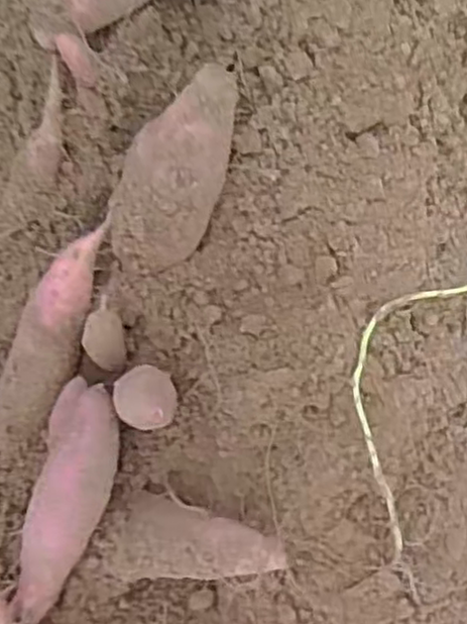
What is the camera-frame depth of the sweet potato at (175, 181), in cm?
59.8
